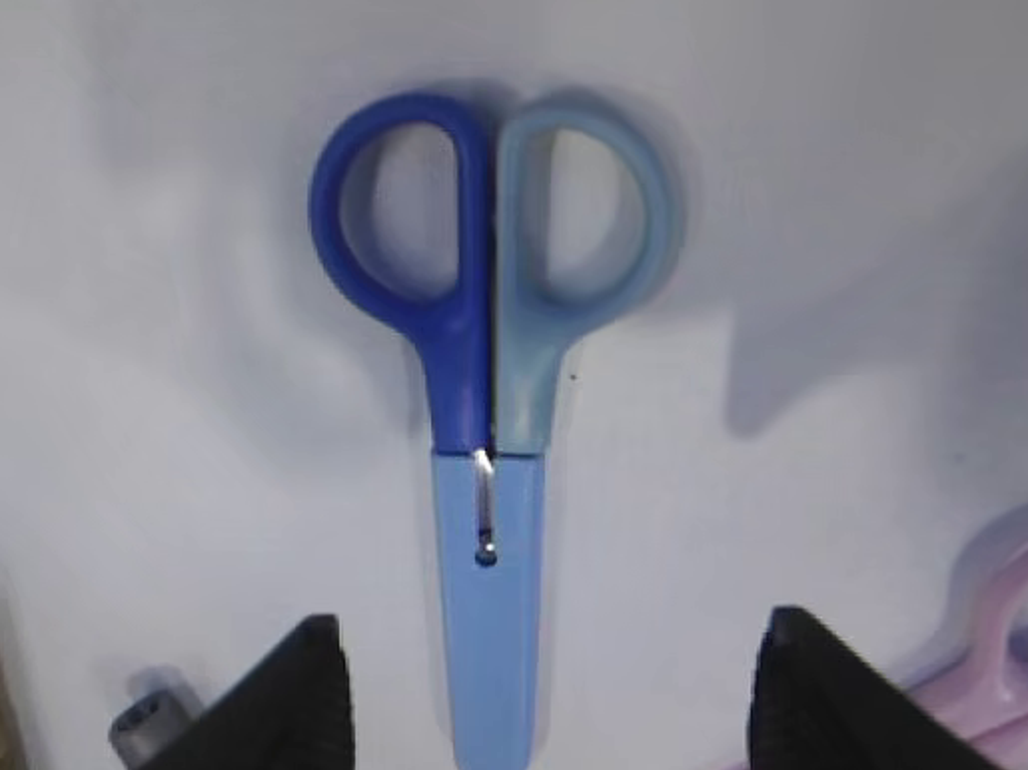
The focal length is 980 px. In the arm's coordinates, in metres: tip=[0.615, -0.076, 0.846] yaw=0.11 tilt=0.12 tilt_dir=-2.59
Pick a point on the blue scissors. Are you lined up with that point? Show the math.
Blue scissors: at (488, 391)
Where the gripper would land: (571, 456)
Offset right in the image ~ -0.013 m
Offset up in the image ~ 0.013 m
Image right, in the arm's axes = (cos(yaw), sin(yaw)) = (cos(0.11), sin(0.11)) = (0.994, 0.110)
Image up, in the arm's axes = (-sin(yaw), cos(yaw)) = (-0.110, 0.994)
Move = offset right * image right + offset up * image up = -0.013 * (0.994, 0.110) + 0.013 * (-0.110, 0.994) = (-0.014, 0.011) m
Goal = tip + move = (0.615, -0.076) + (-0.014, 0.011) = (0.601, -0.065) m
Distance to move = sqrt((-0.014)**2 + 0.011**2) = 0.018 m
Lined up (within 0.02 m)? 0.018 < 0.02, so yes
